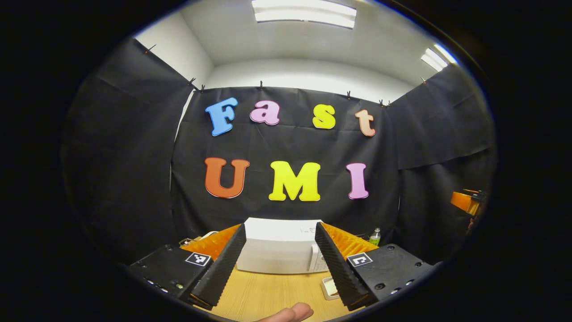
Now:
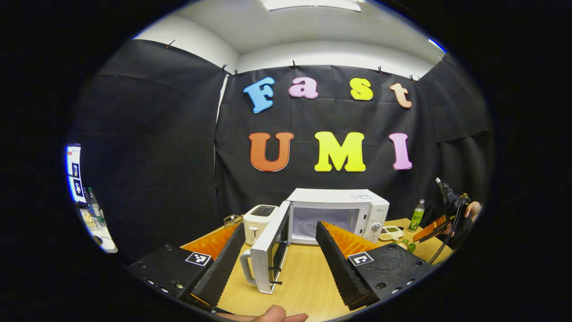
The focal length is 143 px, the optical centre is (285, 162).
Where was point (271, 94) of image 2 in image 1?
[231, 116]
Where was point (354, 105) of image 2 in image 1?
[313, 134]
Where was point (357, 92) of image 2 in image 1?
[319, 120]
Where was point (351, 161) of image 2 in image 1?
[306, 191]
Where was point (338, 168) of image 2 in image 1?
[292, 197]
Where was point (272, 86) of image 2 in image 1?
[234, 108]
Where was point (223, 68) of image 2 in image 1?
[191, 81]
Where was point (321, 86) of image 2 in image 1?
[283, 112]
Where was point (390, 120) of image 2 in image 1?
[350, 150]
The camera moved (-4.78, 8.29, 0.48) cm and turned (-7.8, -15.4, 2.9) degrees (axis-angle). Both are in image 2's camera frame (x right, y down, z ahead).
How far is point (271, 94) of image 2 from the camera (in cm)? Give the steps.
Same point in image 1: (231, 116)
Lens distortion: too large to triangulate
Depth ≈ 95.4 cm
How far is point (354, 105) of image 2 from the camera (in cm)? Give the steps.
Same point in image 1: (313, 134)
Lens distortion: too large to triangulate
Depth ≈ 83.9 cm
